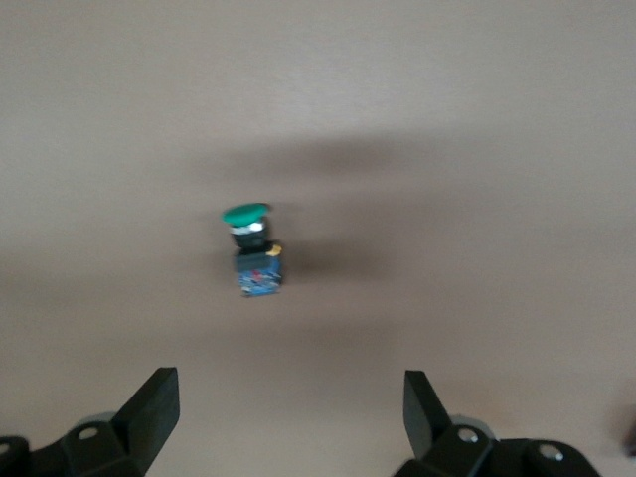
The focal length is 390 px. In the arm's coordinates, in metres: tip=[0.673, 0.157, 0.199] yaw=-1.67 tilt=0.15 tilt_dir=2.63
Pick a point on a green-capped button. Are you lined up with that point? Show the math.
Green-capped button: at (245, 214)
Spot straight below the gripper: (319, 249)
Error right in the image: about -0.059 m
Error up in the image: about 0.039 m
Image right, in the arm's axes = (cos(yaw), sin(yaw)) = (cos(-1.67), sin(-1.67)) = (-0.099, -0.995)
Image up, in the arm's axes = (-sin(yaw), cos(yaw)) = (0.995, -0.099)
Move = error right * image right + error up * image up = -0.059 * (-0.099, -0.995) + 0.039 * (0.995, -0.099) = (0.045, 0.055) m
Target = tip + move = (0.673, 0.157) + (0.045, 0.055) = (0.718, 0.212) m
Length of the move = sqrt(0.045^2 + 0.055^2) = 0.071 m
Lined up (within 0.02 m)? 0.071 >= 0.02, so no
